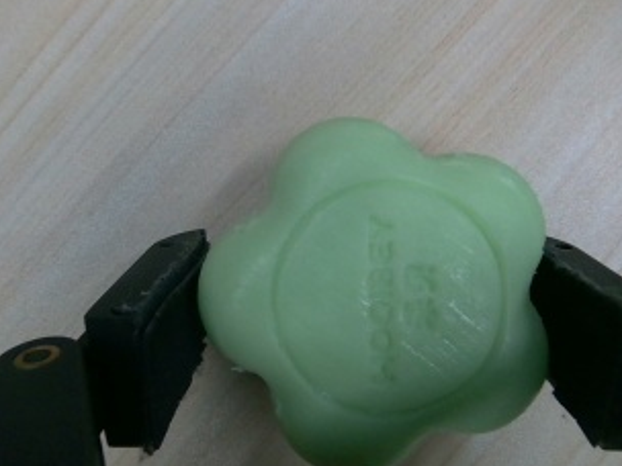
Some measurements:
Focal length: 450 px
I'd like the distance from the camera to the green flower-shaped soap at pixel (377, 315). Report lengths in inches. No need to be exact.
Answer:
3
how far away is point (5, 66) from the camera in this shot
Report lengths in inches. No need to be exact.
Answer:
4
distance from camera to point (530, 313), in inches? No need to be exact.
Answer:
3
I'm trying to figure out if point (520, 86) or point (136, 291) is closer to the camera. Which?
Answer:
point (136, 291)
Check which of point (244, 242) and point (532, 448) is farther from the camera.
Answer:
point (532, 448)
